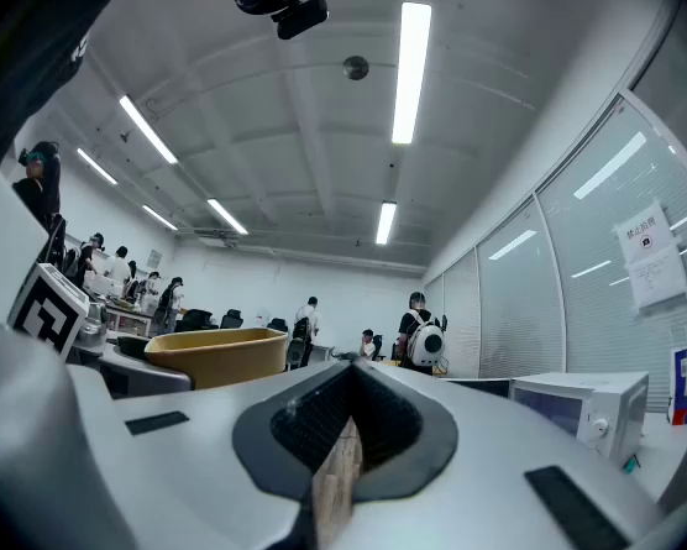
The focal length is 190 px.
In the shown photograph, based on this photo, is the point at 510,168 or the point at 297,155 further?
the point at 297,155

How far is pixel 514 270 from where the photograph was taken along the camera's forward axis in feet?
4.324

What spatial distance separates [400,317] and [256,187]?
4063 mm

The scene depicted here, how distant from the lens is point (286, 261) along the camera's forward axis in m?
4.519

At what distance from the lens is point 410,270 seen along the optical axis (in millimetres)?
3993

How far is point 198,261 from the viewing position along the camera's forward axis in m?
4.708

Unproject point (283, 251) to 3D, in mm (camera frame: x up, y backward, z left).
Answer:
(532, -4180, 1378)

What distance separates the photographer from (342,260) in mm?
4089

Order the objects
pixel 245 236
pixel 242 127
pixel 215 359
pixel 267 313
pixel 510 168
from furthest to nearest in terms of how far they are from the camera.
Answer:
pixel 245 236, pixel 267 313, pixel 242 127, pixel 510 168, pixel 215 359

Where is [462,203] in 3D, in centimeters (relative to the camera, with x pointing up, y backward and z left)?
(108.2, -241.0, -180.3)

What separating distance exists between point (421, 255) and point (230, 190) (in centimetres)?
459.7

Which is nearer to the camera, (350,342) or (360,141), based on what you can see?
(360,141)

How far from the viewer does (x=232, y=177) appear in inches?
124.30

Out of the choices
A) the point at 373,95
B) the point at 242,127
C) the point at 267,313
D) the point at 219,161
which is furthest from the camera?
the point at 267,313

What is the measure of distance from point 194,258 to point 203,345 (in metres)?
6.189

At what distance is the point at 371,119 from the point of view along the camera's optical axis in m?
1.967

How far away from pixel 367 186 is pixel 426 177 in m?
1.056

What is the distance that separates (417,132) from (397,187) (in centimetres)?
101.9

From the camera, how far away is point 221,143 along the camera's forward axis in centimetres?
237.4

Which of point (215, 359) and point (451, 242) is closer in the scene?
point (215, 359)

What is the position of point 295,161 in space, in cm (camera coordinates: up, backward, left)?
(191.2, -281.7, 82.3)

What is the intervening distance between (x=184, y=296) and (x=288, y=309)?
3236 millimetres

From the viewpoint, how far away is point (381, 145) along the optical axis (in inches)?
91.32
